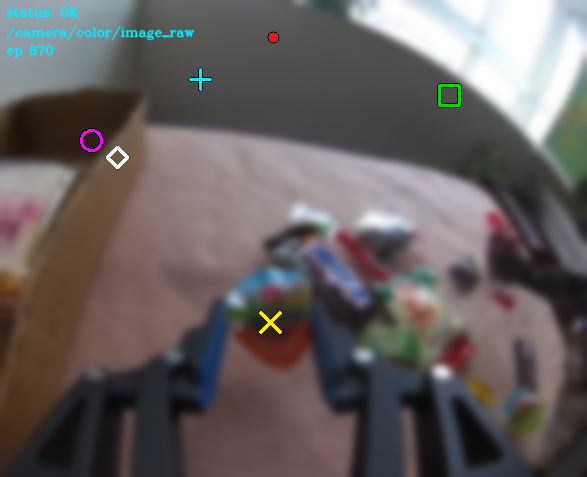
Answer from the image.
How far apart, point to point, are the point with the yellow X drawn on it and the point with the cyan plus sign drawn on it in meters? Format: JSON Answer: {"estimate_m": 0.645}
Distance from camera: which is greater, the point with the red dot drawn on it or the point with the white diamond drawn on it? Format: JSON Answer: {"estimate": "point with the red dot drawn on it"}
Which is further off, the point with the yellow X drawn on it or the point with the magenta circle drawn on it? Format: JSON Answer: {"estimate": "point with the magenta circle drawn on it"}
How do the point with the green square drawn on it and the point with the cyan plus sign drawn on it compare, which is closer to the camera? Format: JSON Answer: {"estimate": "point with the cyan plus sign drawn on it"}
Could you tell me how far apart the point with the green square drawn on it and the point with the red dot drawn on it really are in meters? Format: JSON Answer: {"estimate_m": 0.546}
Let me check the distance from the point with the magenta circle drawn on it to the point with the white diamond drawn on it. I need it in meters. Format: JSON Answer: {"estimate_m": 0.103}
